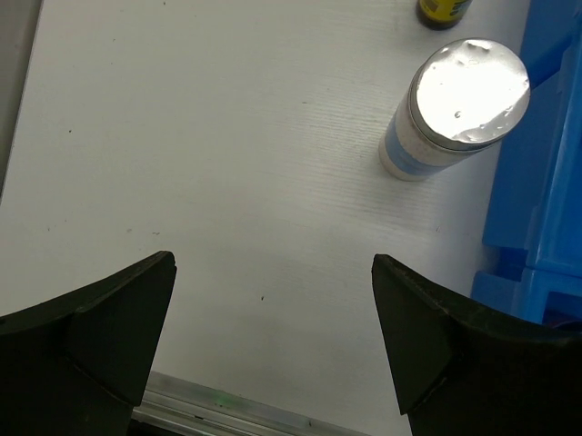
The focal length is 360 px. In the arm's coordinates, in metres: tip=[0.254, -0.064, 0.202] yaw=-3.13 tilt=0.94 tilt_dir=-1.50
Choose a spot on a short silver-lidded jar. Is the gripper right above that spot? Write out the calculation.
Short silver-lidded jar: pixel (466, 99)
Where the gripper would land: (297, 249)
Error right in the image: about 0.096 m
Error up in the image: about 0.081 m
Image right, in the arm's axes = (cos(yaw), sin(yaw)) = (cos(-3.13), sin(-3.13)) = (-1.000, -0.012)
Image up, in the arm's axes = (-sin(yaw), cos(yaw)) = (0.012, -1.000)
Move = error right * image right + error up * image up = 0.096 * (-1.000, -0.012) + 0.081 * (0.012, -1.000) = (-0.095, -0.082) m
Target = tip + move = (0.254, -0.064) + (-0.095, -0.082) = (0.159, -0.146) m
Distance to move = sqrt((-0.095)^2 + (-0.082)^2) = 0.125 m
Lined up (within 0.02 m)? 0.125 >= 0.02, so no
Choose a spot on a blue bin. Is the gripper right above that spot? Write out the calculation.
Blue bin: pixel (534, 217)
Where the gripper would land: (297, 249)
Error right in the image: about 0.154 m
Error up in the image: about 0.022 m
Image right, in the arm's axes = (cos(yaw), sin(yaw)) = (cos(-3.13), sin(-3.13)) = (-1.000, -0.012)
Image up, in the arm's axes = (-sin(yaw), cos(yaw)) = (0.012, -1.000)
Move = error right * image right + error up * image up = 0.154 * (-1.000, -0.012) + 0.022 * (0.012, -1.000) = (-0.154, -0.024) m
Target = tip + move = (0.254, -0.064) + (-0.154, -0.024) = (0.100, -0.088) m
Distance to move = sqrt((-0.154)^2 + (-0.024)^2) = 0.156 m
Lined up (within 0.02 m)? 0.156 >= 0.02, so no
